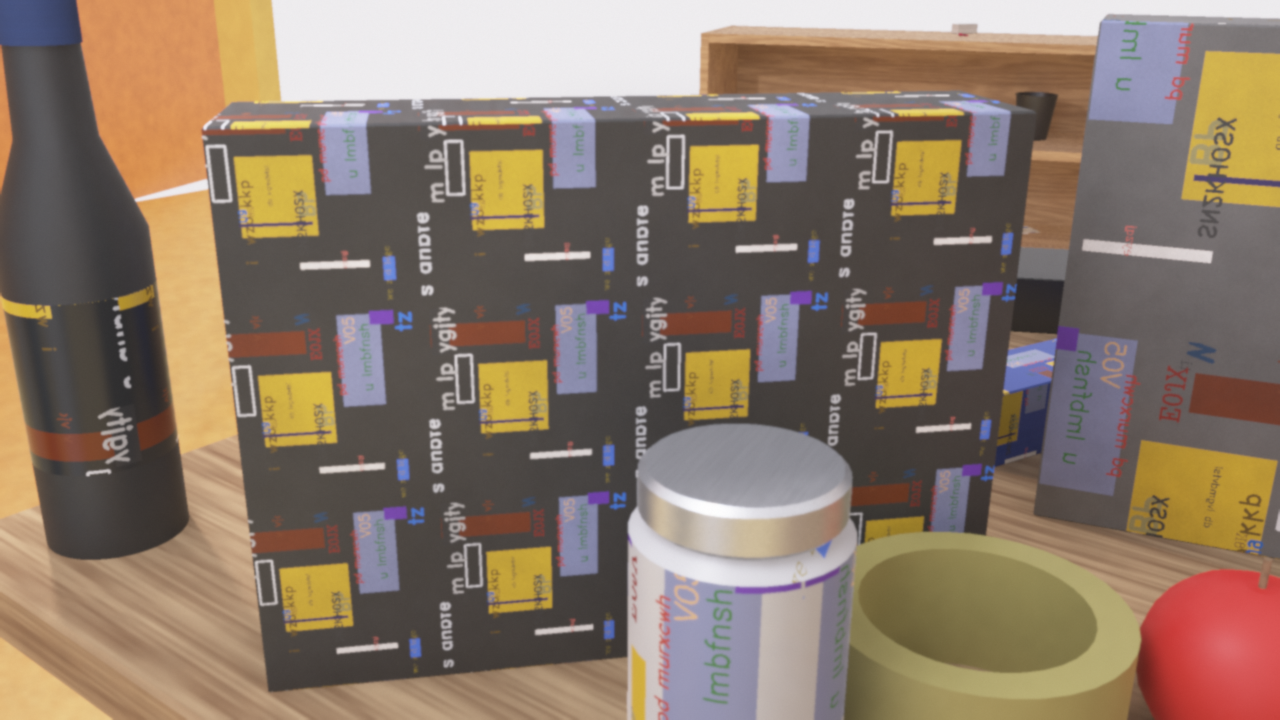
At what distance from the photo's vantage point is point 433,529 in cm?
40.5

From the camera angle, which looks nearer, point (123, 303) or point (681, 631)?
point (681, 631)

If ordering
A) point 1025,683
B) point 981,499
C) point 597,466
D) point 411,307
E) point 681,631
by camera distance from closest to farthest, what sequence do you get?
point 681,631 < point 1025,683 < point 411,307 < point 597,466 < point 981,499

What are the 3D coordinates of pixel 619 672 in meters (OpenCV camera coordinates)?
(-0.008, 0.115, 0.428)

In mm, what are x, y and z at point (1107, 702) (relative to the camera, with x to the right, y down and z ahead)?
(140, 102, 347)

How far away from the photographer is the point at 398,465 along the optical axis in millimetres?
394

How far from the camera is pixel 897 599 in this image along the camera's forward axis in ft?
1.385

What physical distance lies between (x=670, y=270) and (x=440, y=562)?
5.15 inches

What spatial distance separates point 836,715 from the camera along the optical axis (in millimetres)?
327

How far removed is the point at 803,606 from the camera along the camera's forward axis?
302 mm

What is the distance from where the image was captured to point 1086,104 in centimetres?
223.2

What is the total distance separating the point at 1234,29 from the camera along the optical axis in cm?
45.5

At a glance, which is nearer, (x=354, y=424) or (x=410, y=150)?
(x=410, y=150)

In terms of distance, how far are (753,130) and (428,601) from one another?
19.9cm

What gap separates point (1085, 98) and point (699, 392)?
206.9 centimetres

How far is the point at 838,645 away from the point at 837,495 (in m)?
0.045

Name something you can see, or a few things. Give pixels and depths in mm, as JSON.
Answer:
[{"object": "jar", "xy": [740, 577], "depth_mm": 297}]

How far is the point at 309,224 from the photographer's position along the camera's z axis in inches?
14.27
